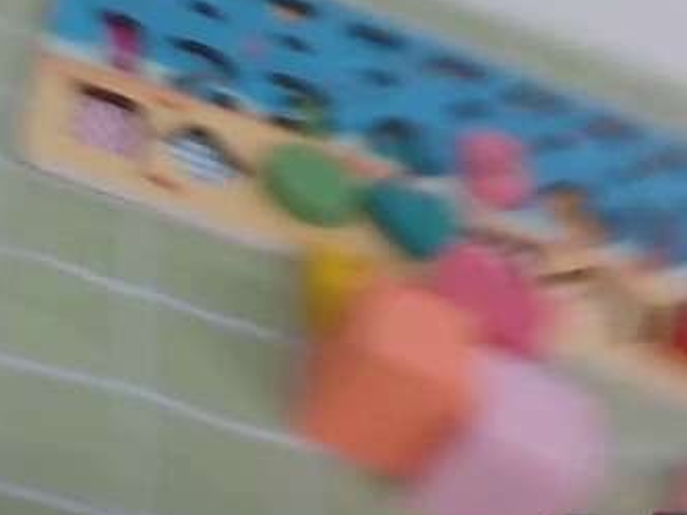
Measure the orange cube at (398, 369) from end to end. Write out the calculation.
Real size: about 4.9 cm
Edge pixels: (355, 460), (435, 294)
Size in the image = sqrt((435 - 355)^2 + (460 - 294)^2) = 184 px
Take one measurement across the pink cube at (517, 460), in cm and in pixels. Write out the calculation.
Real size: about 3.5 cm
Edge pixels: (463, 433), (589, 496)
Size in the image = sqrt((589 - 463)^2 + (496 - 433)^2) = 141 px
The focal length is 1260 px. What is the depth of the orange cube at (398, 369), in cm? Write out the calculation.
Distance from the camera = focal length * real size / size in the image = 1260 * 4.9 / 184 = 33.6 cm
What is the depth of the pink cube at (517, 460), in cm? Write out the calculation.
Distance from the camera = focal length * real size / size in the image = 1260 * 3.5 / 141 = 31.3 cm
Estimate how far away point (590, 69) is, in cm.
60.3
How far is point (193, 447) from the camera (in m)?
0.311
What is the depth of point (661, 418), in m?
0.410
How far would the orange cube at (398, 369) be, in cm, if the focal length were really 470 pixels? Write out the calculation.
Distance from the camera = focal length * real size / size in the image = 470 * 4.9 / 184 = 12.5 cm
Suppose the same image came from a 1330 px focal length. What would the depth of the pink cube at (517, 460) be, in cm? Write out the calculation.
Distance from the camera = focal length * real size / size in the image = 1330 * 3.5 / 141 = 33.0 cm
